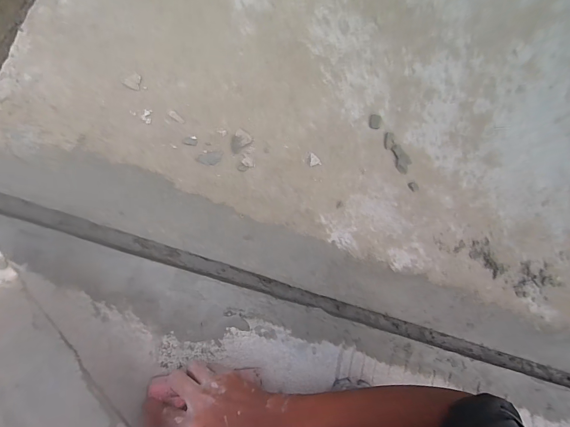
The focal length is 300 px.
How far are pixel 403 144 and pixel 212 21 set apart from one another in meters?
0.358

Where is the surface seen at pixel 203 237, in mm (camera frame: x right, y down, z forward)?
(-125, 36, 452)

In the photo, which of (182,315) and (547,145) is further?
(547,145)

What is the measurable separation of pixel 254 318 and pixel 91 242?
0.867ft

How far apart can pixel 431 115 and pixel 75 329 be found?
0.631 meters

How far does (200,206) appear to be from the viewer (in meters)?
0.453

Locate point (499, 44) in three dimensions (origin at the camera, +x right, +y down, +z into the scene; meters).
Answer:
(0.361, -0.285, 0.498)

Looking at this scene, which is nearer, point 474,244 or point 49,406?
point 49,406

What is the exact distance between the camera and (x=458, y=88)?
49.8 cm

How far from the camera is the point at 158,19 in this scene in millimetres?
442

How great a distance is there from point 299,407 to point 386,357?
0.608 ft

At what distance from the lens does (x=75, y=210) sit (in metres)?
0.431

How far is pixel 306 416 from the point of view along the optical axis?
35.5 cm

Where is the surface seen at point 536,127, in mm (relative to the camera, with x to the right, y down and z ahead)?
(417, -143, 491)

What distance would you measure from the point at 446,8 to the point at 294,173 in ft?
1.245

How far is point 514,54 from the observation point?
0.503 meters

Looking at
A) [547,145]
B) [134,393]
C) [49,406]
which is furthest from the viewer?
[547,145]

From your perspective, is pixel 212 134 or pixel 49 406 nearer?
pixel 49 406

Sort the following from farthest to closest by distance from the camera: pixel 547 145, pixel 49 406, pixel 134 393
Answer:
pixel 547 145 > pixel 134 393 > pixel 49 406

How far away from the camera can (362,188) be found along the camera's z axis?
0.480m

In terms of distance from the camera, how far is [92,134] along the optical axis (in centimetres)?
43.7

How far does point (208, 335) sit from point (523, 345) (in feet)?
1.722

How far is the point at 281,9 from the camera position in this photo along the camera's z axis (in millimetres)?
469
